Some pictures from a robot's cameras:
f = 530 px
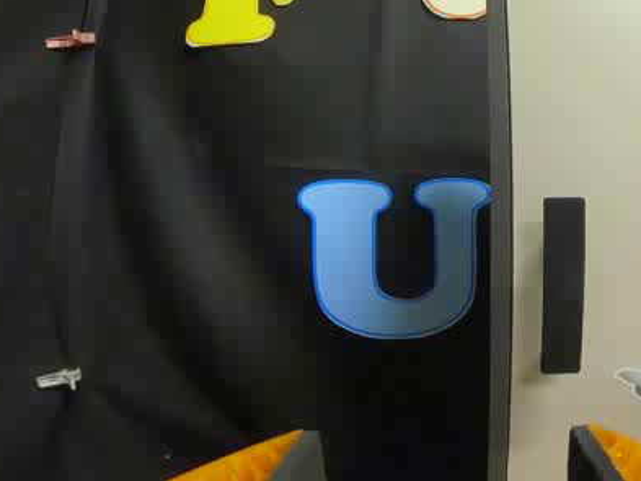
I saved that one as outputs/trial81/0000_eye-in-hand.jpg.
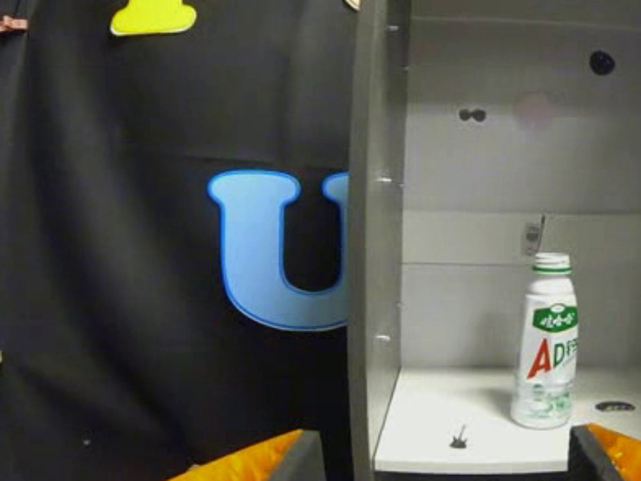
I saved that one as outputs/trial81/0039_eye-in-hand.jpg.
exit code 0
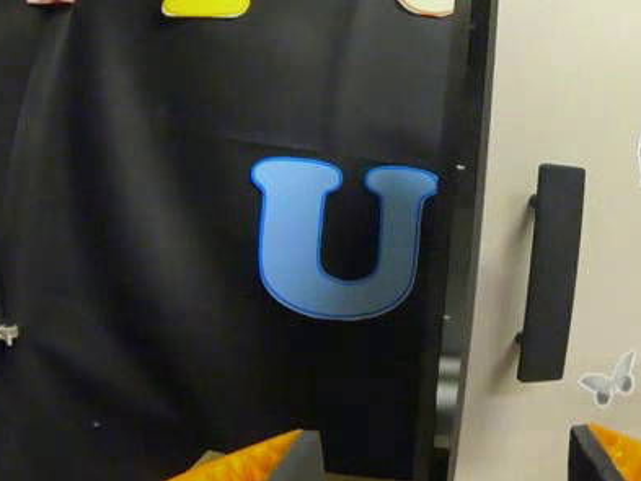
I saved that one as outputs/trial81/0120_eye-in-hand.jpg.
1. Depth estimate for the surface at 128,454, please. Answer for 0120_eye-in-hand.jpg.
Approximately 95.4 centimeters
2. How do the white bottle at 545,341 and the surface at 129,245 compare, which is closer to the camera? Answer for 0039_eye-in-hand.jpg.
The white bottle at 545,341
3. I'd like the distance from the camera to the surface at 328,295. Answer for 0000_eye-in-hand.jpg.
Approximately 87.7 centimeters
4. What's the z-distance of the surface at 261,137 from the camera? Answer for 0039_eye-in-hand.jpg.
Approximately 86.5 centimeters
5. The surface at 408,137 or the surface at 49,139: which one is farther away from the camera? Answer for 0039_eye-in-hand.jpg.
The surface at 49,139
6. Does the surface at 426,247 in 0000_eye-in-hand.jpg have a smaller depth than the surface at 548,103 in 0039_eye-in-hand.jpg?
No
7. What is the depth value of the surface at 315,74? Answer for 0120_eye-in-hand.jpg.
Approximately 87.4 centimeters
